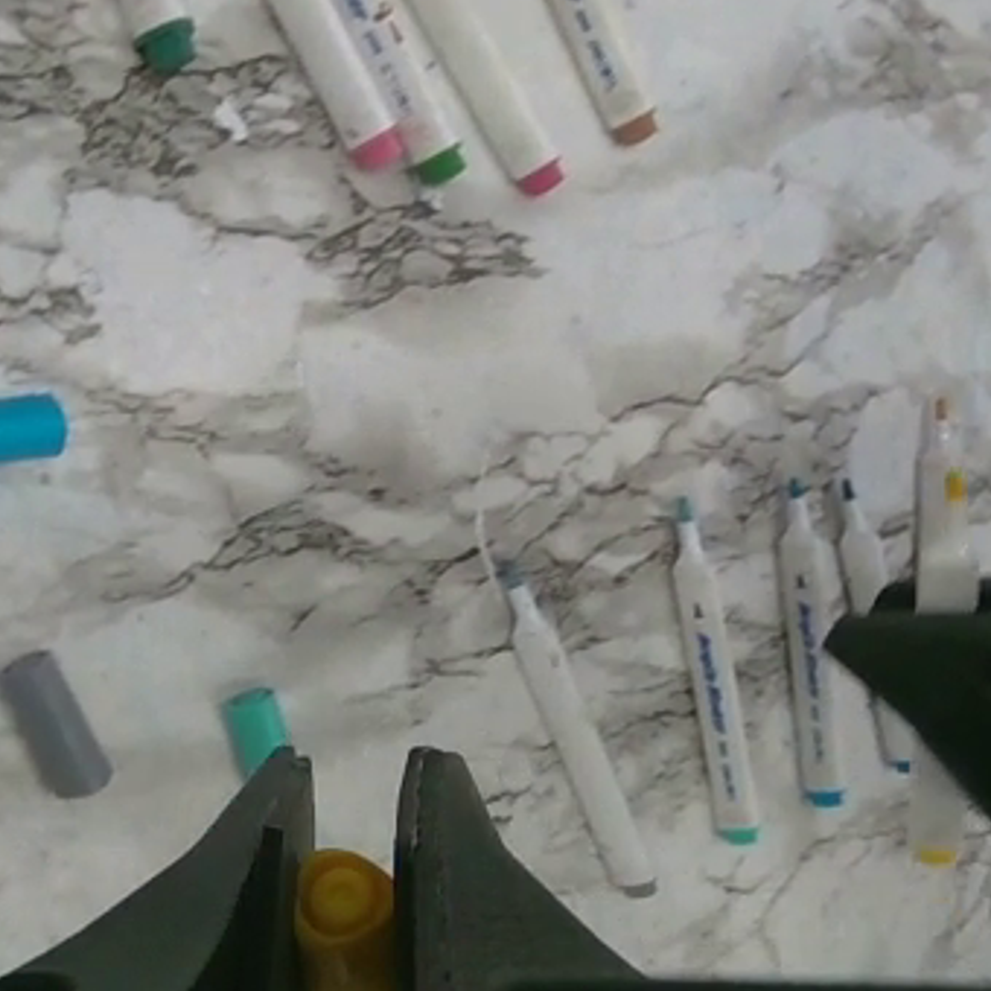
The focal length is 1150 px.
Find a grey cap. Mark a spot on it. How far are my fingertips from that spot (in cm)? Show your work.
Where the fingertips would meet: pixel (363, 775), depth ≈ 14.9 cm
Grey cap: pixel (68, 756), depth ≈ 23.8 cm
Forward = object depth - fingertip depth = 23.8 - 14.9 = 8.9 cm
Right of the fingertips ≈ -6.6 cm
Down from the fingertips ≈ 0.7 cm
Distance = √(forward² + right² + down²) = √(8.9² + (-6.6)² + 0.7²) = 11.1 cm
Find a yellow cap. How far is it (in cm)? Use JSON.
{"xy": [345, 893], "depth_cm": 11.6}
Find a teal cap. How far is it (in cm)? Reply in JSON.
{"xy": [255, 721], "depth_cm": 26.3}
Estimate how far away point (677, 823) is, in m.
0.355
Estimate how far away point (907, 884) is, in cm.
43.0
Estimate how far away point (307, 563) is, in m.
0.274
